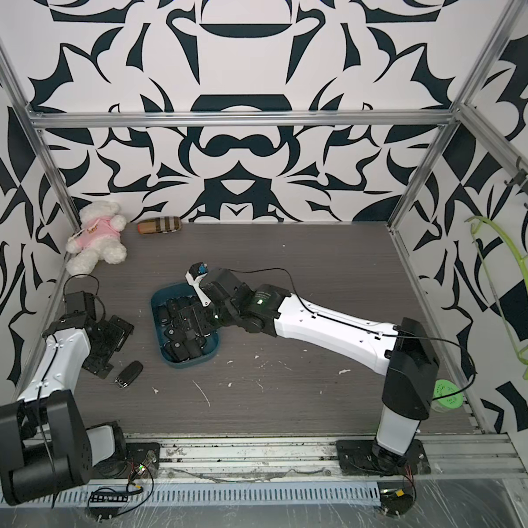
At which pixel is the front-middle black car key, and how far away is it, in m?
(164, 315), 0.962 m
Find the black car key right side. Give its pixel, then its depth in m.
(205, 328), 0.697 m
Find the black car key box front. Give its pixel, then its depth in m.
(174, 350), 0.891 m
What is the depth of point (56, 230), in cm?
110.8
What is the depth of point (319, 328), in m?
0.53
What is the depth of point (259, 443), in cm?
78.8
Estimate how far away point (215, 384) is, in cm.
86.6
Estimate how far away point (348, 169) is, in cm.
109.7
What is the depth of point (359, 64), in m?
0.85
